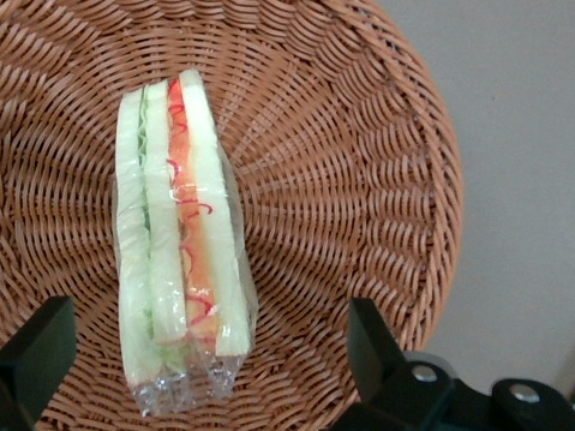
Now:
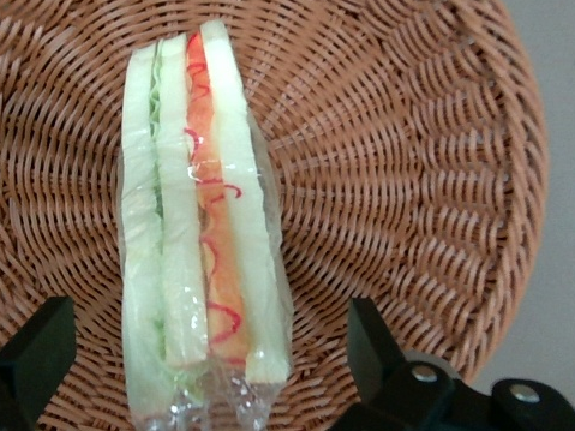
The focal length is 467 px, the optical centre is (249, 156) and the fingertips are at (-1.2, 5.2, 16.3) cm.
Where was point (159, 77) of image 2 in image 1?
[145, 117]
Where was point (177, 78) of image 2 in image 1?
[160, 118]
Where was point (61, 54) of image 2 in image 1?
[62, 97]
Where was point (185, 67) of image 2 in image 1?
[167, 109]
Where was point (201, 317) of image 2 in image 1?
[180, 304]
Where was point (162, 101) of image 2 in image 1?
[148, 137]
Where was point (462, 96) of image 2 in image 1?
[394, 128]
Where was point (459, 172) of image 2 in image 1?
[396, 190]
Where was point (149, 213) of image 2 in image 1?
[139, 227]
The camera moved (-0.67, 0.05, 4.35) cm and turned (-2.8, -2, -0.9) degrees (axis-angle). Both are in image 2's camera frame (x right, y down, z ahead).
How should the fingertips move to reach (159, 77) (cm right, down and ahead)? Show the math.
Same point in image 1: (145, 117)
Lens distortion: small
With the camera's turn undone = (145, 117) rotated by (2.8, 2, 0.9) degrees = (162, 93)
Parallax in y = 93 − 77 = 16 px
Pixels from centre = 93 − 156 = -63 px
Depth = (focal length × move down − pixels from centre × move ahead) / parallax = (467 × 0.05 − (-63) × 4.35) / 16 = (23.35 − (-274.05)) / 16 = 297.4 / 16 = 18.6 cm
Right of the camera = (x − centre x) × depth / focal length = (159 − 249) × 18.6 / 467 = -3.6 cm
Down from the camera = (y − centre y) × depth / focal length = (77 − 156) × 18.6 / 467 = -3.1 cm
Offset = (right, down, depth) − fingertips = (-3.6, -3.1, 18.6) − (-1.2, 5.2, 16.3) = (-2.4, -8.3, 2.3) cm
Would the fingertips close on that exact spot? no
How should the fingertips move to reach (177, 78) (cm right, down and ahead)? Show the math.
Same point in image 1: (160, 118)
Lens distortion: small
With the camera's turn undone = (160, 118) rotated by (2.8, 2, 0.9) degrees = (177, 94)
Parallax in y = 94 − 78 = 16 px
Pixels from centre = 94 − 156 = -62 px
Depth = (focal length × move down − pixels from centre × move ahead) / parallax = (467 × 0.05 − (-62) × 4.35) / 16 = (23.35 − (-269.7)) / 16 = 293.05 / 16 = 18.3 cm
Right of the camera = (x − centre x) × depth / focal length = (177 − 249) × 18.3 / 467 = -2.8 cm
Down from the camera = (y − centre y) × depth / focal length = (78 − 156) × 18.3 / 467 = -3.1 cm
Offset = (right, down, depth) − fingertips = (-2.8, -3.1, 18.3) − (-1.2, 5.2, 16.3) = (-1.6, -8.3, 2.0) cm
Would the fingertips close on that exact spot? no
